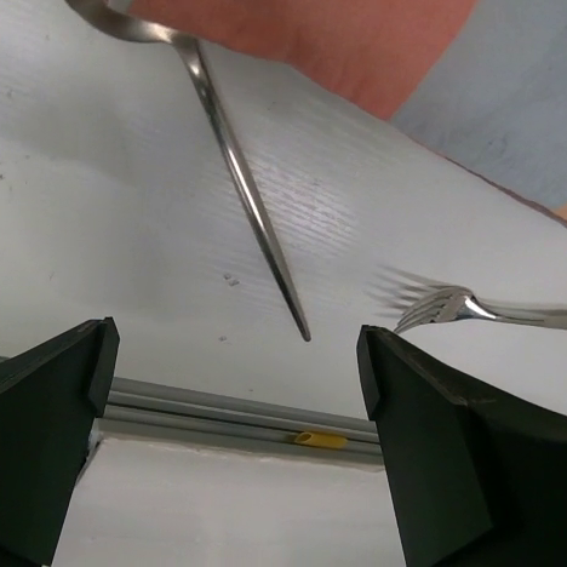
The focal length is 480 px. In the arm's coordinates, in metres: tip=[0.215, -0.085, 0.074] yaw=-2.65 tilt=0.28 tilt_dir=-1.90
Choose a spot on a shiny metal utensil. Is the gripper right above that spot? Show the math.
Shiny metal utensil: at (136, 30)
Going straight down, the gripper lands at: (207, 222)
Error right in the image ~ -0.019 m
Error up in the image ~ 0.075 m
Image right, in the arm's axes = (cos(yaw), sin(yaw)) = (cos(-2.65), sin(-2.65)) = (-0.882, -0.472)
Image up, in the arm's axes = (-sin(yaw), cos(yaw)) = (0.472, -0.882)
Move = error right * image right + error up * image up = -0.019 * (-0.882, -0.472) + 0.075 * (0.472, -0.882) = (0.052, -0.057) m
Goal = tip + move = (0.215, -0.085) + (0.052, -0.057) = (0.267, -0.142) m
Length of the move = sqrt(0.052**2 + (-0.057)**2) = 0.077 m
Lined up (within 0.02 m)? 0.077 >= 0.02, so no
